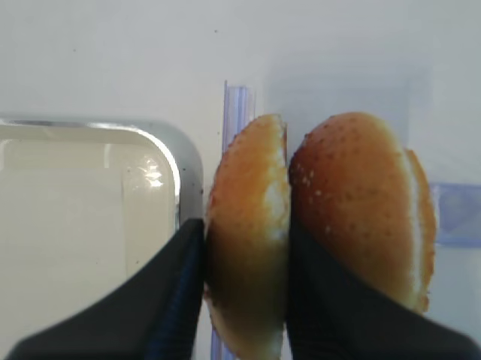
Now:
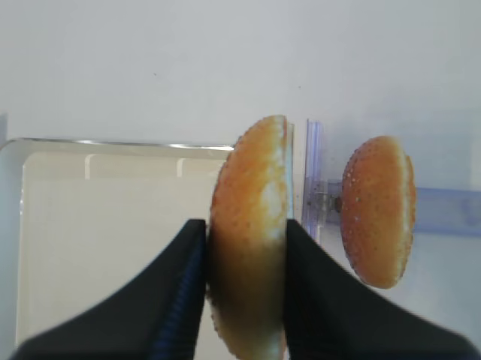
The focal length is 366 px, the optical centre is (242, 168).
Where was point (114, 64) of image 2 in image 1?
out of view
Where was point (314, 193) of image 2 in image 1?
hidden
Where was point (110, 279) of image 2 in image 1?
out of view
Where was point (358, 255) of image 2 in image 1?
hidden
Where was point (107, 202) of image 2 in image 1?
out of view
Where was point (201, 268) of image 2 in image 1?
on the gripper
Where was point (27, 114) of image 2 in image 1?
out of view
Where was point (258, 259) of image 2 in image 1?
moved
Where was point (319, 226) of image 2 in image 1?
hidden
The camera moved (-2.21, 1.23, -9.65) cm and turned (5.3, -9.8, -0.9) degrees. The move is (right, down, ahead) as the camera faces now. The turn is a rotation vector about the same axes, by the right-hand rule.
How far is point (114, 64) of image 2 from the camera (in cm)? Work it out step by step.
In image 1: out of view, so can't triangulate
Depth by eye ≈ 32.8 cm
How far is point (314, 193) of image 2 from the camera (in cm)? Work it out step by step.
In image 1: hidden, so can't triangulate
Depth by eye ≈ 29.1 cm
